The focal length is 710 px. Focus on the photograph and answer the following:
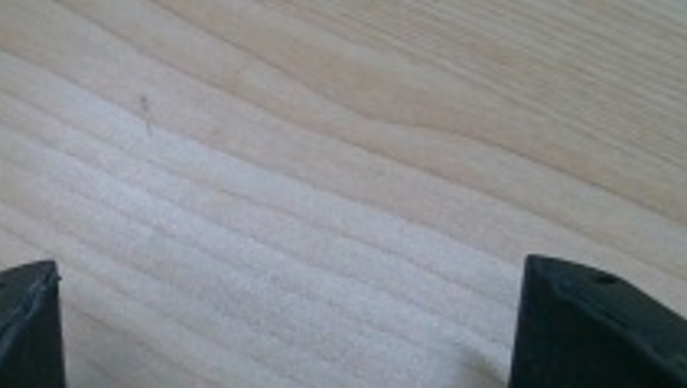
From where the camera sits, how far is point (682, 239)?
13.0 centimetres

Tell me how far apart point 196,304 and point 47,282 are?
37 millimetres

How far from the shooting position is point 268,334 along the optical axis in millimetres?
109

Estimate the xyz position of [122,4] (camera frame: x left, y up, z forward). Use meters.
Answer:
(0.047, 0.040, 0.147)

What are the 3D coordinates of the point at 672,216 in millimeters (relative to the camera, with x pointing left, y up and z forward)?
(-55, -4, 132)

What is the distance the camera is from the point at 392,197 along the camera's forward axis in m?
0.13

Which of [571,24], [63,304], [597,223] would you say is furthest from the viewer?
[571,24]

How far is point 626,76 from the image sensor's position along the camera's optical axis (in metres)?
0.15

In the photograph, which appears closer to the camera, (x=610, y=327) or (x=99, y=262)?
(x=610, y=327)

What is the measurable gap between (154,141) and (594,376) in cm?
8.3

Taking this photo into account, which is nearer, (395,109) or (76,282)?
(76,282)

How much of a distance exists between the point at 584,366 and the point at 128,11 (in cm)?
11.2

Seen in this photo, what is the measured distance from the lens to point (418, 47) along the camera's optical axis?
0.15 m

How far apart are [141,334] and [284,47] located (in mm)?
67

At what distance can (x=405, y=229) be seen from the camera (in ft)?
0.41

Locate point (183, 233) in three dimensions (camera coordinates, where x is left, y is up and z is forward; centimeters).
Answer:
(2.7, -0.7, 11.8)

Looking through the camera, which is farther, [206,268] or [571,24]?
[571,24]

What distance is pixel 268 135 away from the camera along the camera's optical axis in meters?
0.13

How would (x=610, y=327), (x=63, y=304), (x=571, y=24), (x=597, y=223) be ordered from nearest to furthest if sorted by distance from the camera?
(x=610, y=327) < (x=63, y=304) < (x=597, y=223) < (x=571, y=24)

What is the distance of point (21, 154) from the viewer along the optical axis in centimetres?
12.2

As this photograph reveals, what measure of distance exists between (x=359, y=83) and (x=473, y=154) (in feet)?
0.09

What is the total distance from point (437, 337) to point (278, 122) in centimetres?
4.9

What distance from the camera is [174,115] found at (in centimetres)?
13.2
